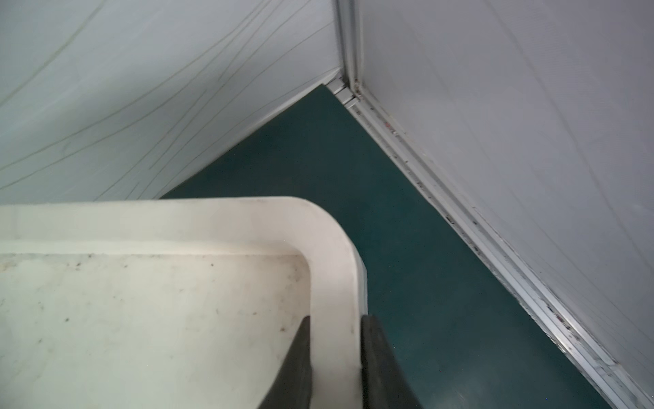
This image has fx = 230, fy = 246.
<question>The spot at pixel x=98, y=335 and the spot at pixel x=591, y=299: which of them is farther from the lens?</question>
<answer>the spot at pixel x=591, y=299</answer>
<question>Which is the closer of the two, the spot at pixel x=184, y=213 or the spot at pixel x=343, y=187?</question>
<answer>the spot at pixel x=184, y=213</answer>
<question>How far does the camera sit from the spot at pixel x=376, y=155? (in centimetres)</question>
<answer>around 39.0 centimetres</answer>
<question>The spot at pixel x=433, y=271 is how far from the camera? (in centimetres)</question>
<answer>around 33.0 centimetres</answer>
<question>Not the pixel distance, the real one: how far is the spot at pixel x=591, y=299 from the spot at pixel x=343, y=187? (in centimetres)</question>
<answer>around 32.4 centimetres</answer>
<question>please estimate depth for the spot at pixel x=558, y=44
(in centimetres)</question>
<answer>around 17.2 centimetres</answer>
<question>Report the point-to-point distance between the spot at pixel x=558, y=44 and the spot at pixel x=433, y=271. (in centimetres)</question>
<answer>around 25.9 centimetres</answer>
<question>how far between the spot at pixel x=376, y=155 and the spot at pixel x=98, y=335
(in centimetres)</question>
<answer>around 36.4 centimetres</answer>
